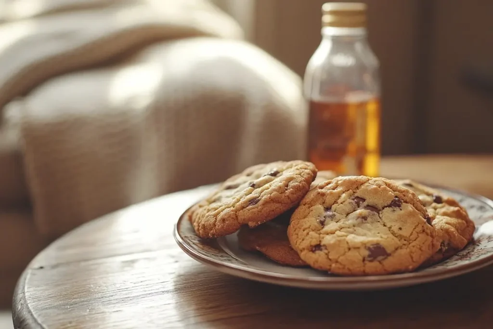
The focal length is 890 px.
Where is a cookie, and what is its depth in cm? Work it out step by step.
Position in the image: (361, 228)
Edge pixels: (290, 223), (435, 233)
Span in pixels = sqrt((435 - 290)**2 + (233 - 223)**2) = 145 px
Physical span ~ 7.9 cm
Depth = focal length * physical span / span in pixels = 890 * 7.9 / 145 = 48.5 cm
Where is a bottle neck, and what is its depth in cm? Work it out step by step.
Position in the image: (344, 33)
Edge pixels: (321, 32), (366, 34)
Span in pixels = sqrt((366 - 321)**2 + (34 - 32)**2) = 45 px
Physical span ~ 3.6 cm
Depth = focal length * physical span / span in pixels = 890 * 3.6 / 45 = 71.2 cm
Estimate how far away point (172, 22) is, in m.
1.008
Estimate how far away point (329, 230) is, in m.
0.484
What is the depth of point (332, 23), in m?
0.696
